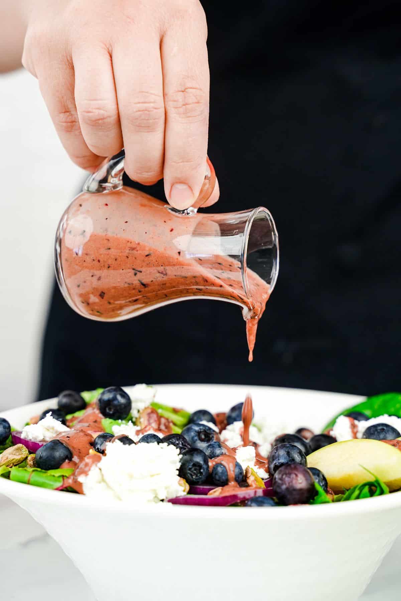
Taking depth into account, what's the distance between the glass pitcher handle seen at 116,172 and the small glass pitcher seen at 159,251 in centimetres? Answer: 4.3 centimetres.
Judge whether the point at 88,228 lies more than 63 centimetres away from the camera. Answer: No.
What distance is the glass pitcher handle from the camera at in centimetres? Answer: 43.4 centimetres.
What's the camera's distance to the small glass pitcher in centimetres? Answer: 42.1 centimetres.
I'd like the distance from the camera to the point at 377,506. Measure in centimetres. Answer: 34.1 centimetres.
